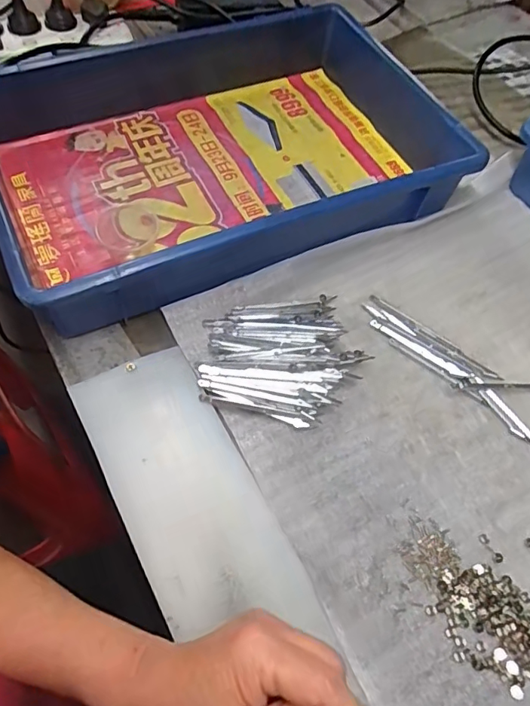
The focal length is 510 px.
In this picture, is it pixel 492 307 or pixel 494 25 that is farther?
pixel 494 25

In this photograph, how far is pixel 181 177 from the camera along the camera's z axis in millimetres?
524

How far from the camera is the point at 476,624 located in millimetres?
334

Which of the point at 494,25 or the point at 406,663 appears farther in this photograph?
the point at 494,25

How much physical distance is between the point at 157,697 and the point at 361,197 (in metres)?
0.378

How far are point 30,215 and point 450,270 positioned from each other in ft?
1.324

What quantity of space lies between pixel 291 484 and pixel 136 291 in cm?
18.9

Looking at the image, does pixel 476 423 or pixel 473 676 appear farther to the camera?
pixel 476 423

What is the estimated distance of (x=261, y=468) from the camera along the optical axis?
0.382m

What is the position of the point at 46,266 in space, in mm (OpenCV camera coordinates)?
(-195, -77, 455)

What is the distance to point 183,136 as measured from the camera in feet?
1.827

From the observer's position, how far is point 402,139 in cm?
54.6

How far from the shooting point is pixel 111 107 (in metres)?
0.555

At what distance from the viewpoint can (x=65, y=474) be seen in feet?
2.360

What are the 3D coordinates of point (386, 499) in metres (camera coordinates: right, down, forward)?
(0.090, 0.108, 0.376)

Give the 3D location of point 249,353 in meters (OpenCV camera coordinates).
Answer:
(-0.013, 0.001, 0.414)

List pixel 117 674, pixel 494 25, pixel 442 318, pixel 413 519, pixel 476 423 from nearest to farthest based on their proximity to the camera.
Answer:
1. pixel 117 674
2. pixel 413 519
3. pixel 476 423
4. pixel 442 318
5. pixel 494 25

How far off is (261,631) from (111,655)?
0.079 meters

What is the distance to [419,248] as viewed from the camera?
1.657 feet

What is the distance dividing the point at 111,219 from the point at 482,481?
0.397m

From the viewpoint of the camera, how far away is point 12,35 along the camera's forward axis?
572mm

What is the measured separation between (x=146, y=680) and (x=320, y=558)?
0.475 ft

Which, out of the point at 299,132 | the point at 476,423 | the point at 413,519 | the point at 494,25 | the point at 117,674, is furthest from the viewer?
the point at 494,25
